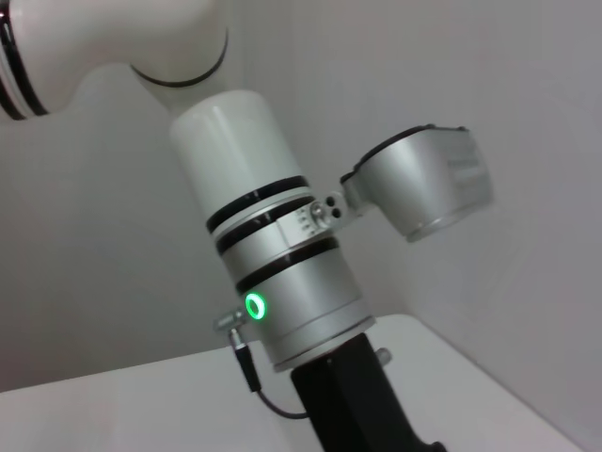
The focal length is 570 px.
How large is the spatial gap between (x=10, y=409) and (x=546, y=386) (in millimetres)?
584

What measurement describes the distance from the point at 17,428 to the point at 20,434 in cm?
1.1

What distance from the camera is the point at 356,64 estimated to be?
0.818 meters

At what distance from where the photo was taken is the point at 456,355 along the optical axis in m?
0.744

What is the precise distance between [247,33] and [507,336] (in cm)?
79.7

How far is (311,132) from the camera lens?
101.4 centimetres

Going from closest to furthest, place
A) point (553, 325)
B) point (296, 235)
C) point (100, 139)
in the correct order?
point (296, 235)
point (553, 325)
point (100, 139)

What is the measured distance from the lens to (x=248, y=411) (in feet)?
2.129

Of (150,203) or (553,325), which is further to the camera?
(150,203)

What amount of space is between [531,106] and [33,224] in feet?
2.731

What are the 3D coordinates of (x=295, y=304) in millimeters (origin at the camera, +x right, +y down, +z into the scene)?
(-6, 40, 297)

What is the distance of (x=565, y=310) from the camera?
54.8cm

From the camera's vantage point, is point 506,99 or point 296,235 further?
point 506,99

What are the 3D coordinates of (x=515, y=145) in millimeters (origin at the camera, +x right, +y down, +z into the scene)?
(207, -81, 570)

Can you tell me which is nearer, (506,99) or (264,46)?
(506,99)

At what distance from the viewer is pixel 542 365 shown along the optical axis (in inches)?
23.26

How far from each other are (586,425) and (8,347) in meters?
0.993

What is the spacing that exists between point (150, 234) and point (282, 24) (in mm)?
442

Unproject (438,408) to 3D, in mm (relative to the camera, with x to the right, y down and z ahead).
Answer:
(147, 203, 644)

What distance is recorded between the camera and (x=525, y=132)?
55.4cm

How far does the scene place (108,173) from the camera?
3.188ft

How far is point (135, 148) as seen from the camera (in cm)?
95.7

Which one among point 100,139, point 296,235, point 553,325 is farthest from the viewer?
point 100,139
